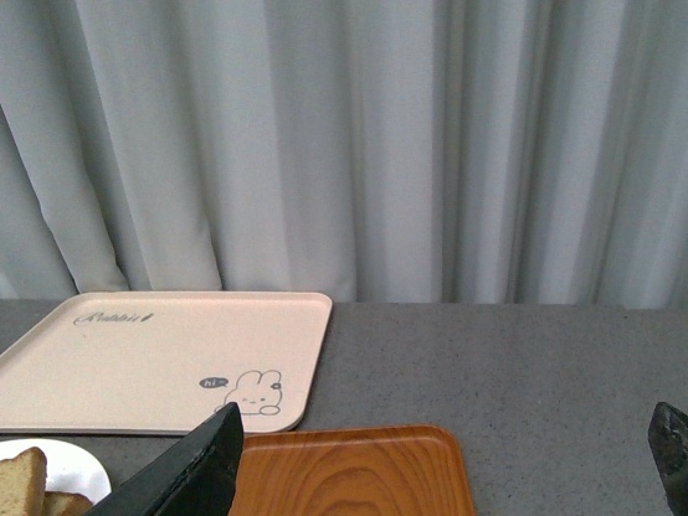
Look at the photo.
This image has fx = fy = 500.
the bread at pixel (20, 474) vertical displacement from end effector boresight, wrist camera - Down by 8.8 inches
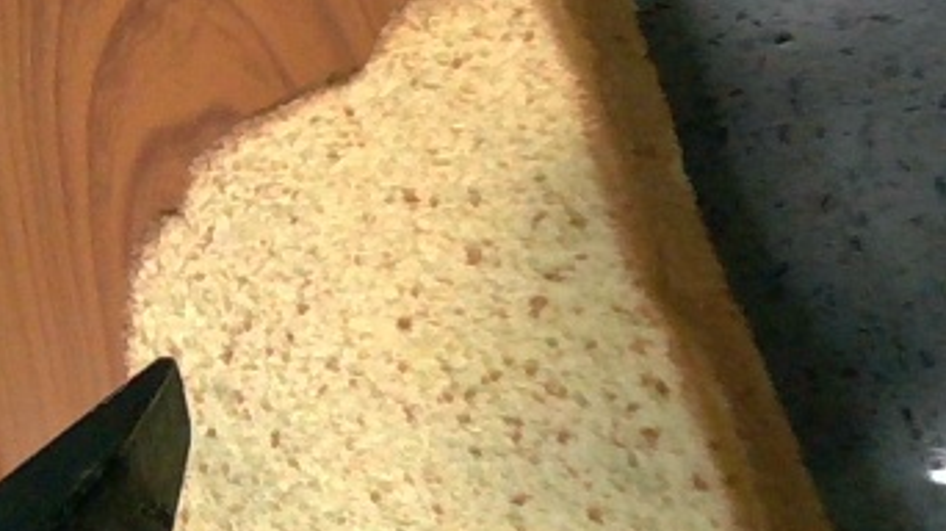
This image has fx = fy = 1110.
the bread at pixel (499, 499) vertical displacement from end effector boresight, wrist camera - Down by 2.2 inches
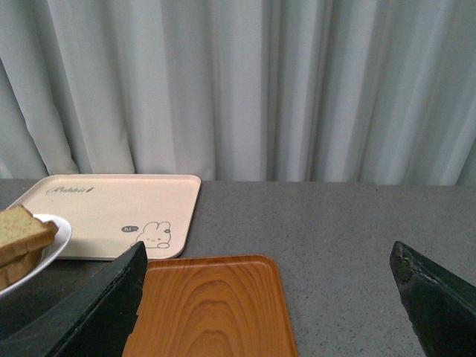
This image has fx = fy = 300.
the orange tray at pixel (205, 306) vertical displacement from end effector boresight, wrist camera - Down by 11.1 inches
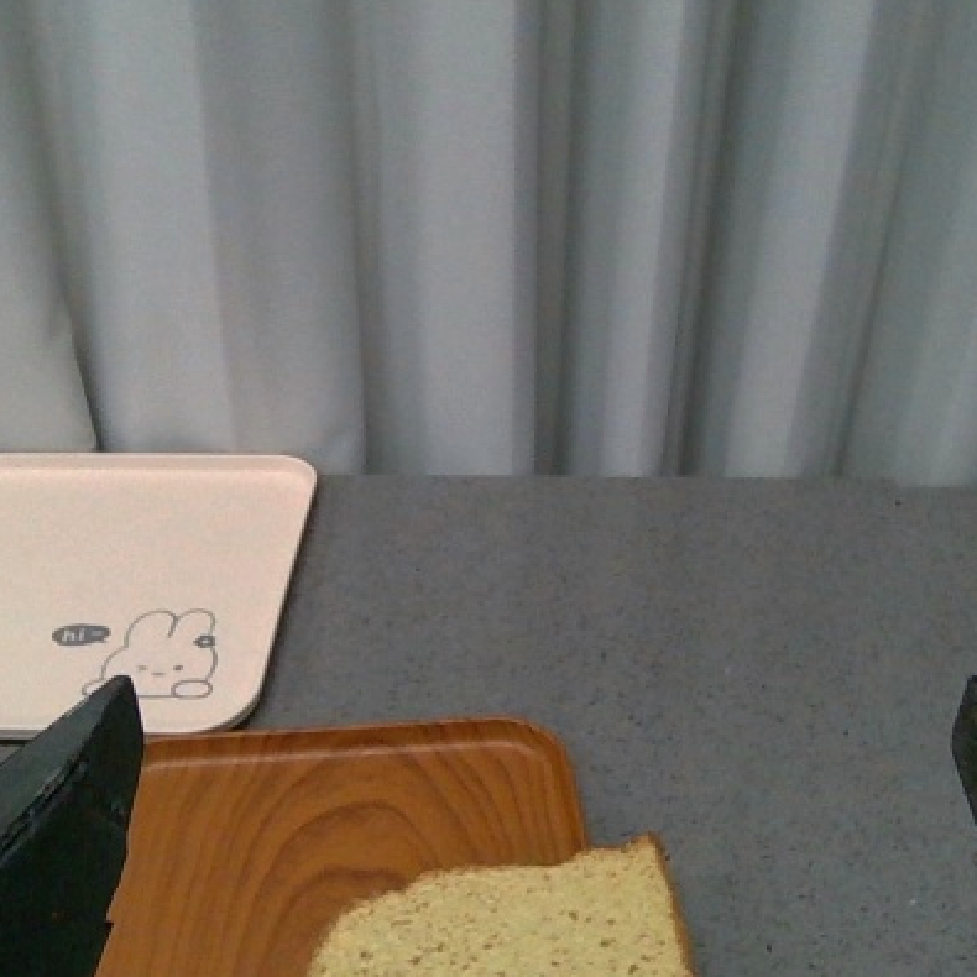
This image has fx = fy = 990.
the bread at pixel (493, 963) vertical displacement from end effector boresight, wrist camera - Down by 10.2 inches
